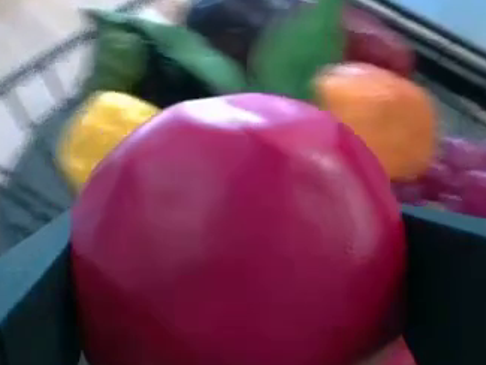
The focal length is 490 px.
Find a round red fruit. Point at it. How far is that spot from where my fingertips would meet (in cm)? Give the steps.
Where the fingertips would meet: pixel (230, 224), depth ≈ 10.9 cm
Round red fruit: pixel (238, 231), depth ≈ 7.4 cm
Forward = object depth - fingertip depth = 7.4 - 10.9 = -3.5 cm
Right of the fingertips ≈ -0.2 cm
Down from the fingertips ≈ -0.5 cm
Distance = sqrt(forward^2 + right^2 + down^2) = sqrt((-3.5)^2 + (-0.2)^2 + (-0.5)^2) = 3.5 cm
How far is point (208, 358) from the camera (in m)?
0.074
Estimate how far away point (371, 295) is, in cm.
7.7
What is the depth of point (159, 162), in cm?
8.0
